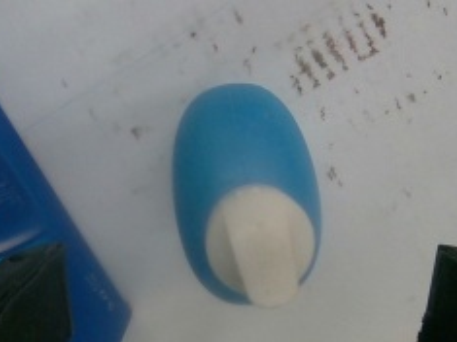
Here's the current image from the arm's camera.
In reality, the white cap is 0.032 m wide.
